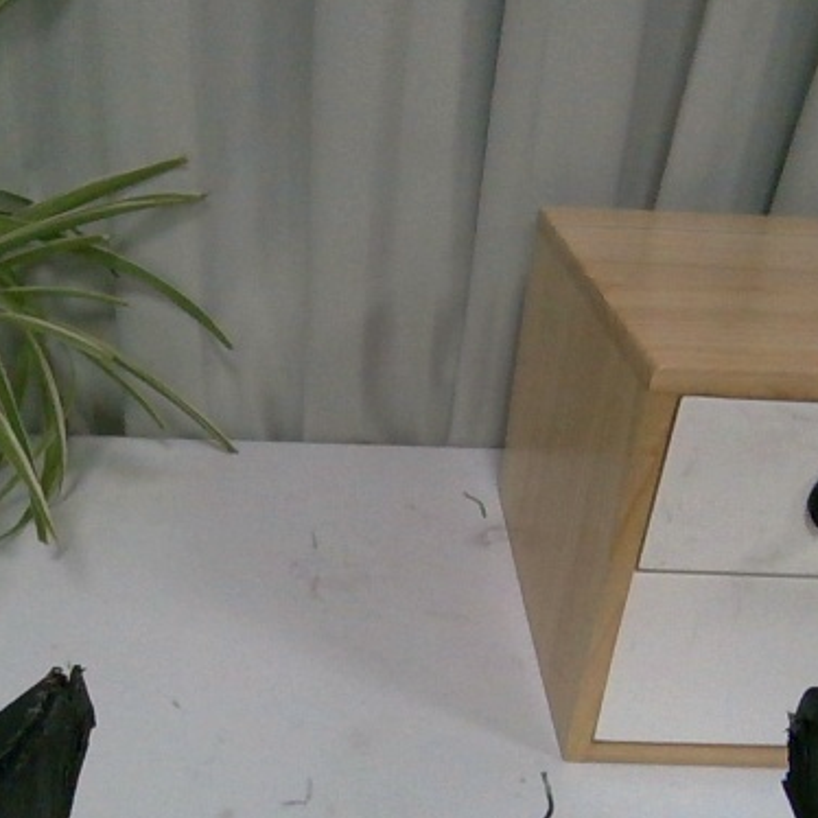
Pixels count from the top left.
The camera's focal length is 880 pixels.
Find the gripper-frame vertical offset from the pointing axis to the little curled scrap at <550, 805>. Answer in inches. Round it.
down by 10 in

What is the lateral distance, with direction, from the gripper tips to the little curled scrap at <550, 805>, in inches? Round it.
right by 3 in

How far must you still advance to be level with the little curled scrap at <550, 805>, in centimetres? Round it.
approximately 20 cm

